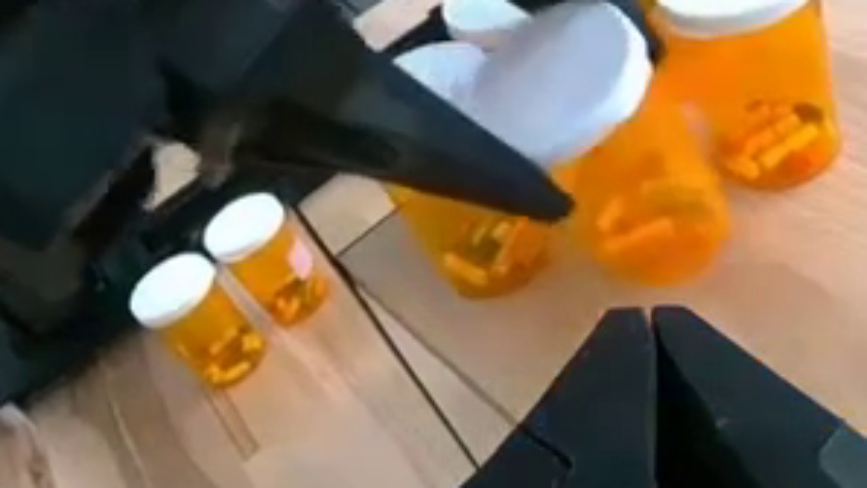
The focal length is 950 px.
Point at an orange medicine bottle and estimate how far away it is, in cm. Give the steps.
Location: (646, 197)
Opposite edges: (518, 32), (712, 257)
Apparent size = sqrt((712 - 518)^2 + (257 - 32)^2) = 297 px
True size ≈ 8.3 cm
Distance from the camera = focal length * true size / apparent size = 950 * 8.3 / 297 = 26.5 cm
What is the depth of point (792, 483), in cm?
6.5
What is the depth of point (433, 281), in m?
0.30
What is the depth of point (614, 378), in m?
0.08
